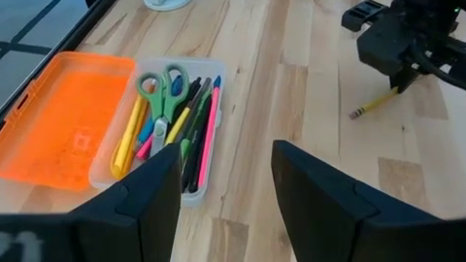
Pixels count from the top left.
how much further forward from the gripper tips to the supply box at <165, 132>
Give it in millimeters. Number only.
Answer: 263
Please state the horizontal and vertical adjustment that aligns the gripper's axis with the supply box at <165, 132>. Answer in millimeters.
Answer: left by 56 and down by 116
